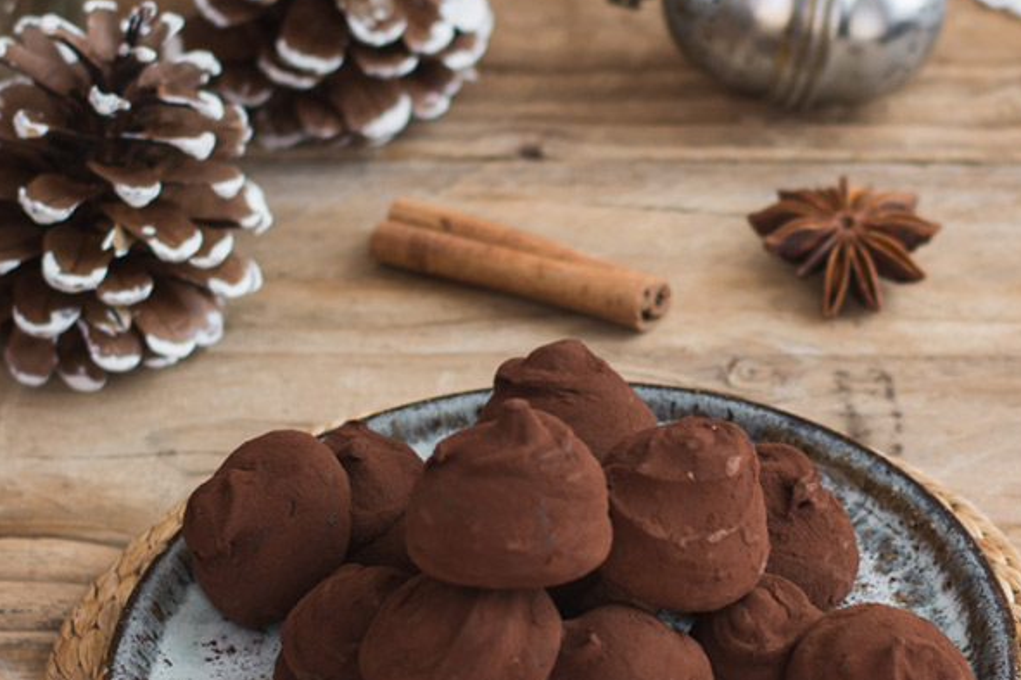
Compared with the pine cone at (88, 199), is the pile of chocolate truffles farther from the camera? No.
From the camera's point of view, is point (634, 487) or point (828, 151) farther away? Point (828, 151).
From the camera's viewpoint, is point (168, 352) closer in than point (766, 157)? Yes.
